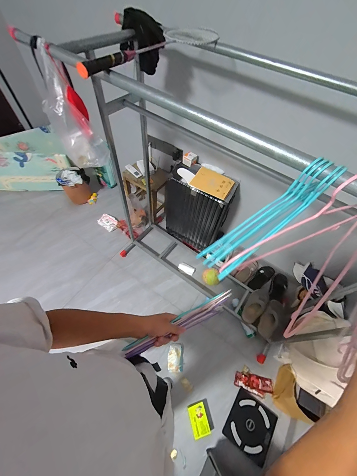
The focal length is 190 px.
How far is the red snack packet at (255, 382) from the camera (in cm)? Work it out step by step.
Opposite edges: (235, 374), (273, 392)
Actual span ~ 28.3 cm
Apparent span = sqrt((273 - 235)**2 + (392 - 374)**2) = 42 px
Depth = focal length * actual span / apparent span = 190 * 28.3 / 42 = 128.0 cm
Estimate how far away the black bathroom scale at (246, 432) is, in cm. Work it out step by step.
Opposite edges: (241, 387), (262, 468)
Actual span ~ 51.7 cm
Apparent span = sqrt((262 - 241)**2 + (468 - 387)**2) = 84 px
Depth = focal length * actual span / apparent span = 190 * 51.7 / 84 = 116.9 cm
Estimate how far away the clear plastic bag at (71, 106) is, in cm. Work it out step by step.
Opposite edges: (36, 39), (105, 164)
Actual span ~ 56.1 cm
Apparent span = sqrt((105 - 36)**2 + (164 - 39)**2) = 143 px
Depth = focal length * actual span / apparent span = 190 * 56.1 / 143 = 74.5 cm
